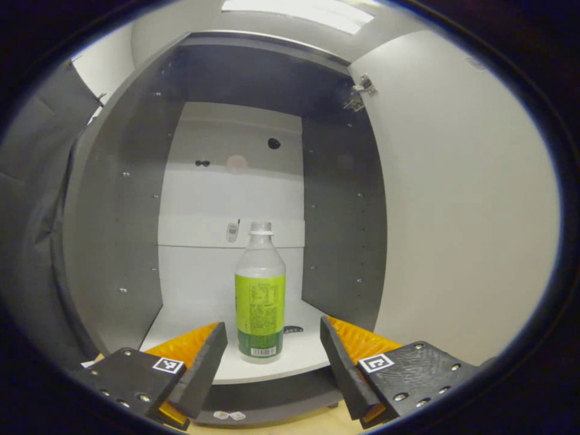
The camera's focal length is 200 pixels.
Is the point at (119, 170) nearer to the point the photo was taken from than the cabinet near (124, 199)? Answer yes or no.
Yes
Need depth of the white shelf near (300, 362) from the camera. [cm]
20.2 cm
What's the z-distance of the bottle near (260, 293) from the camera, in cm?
20.1 cm
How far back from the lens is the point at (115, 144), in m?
0.135 m
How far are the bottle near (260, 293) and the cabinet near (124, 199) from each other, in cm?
22.9 cm
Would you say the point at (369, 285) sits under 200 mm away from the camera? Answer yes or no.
No
